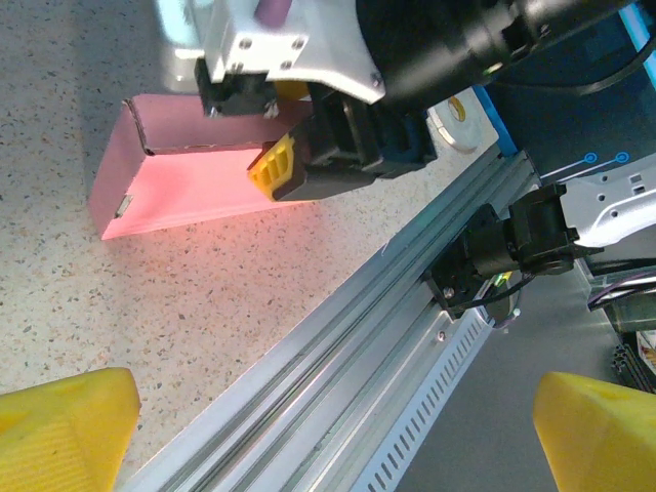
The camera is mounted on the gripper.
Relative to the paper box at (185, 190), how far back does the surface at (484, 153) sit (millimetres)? 407
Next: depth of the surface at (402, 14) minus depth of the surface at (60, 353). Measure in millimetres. -93
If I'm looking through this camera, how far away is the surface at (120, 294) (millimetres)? 266
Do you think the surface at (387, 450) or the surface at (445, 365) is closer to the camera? surface at (387, 450)
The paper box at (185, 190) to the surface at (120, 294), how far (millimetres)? 93
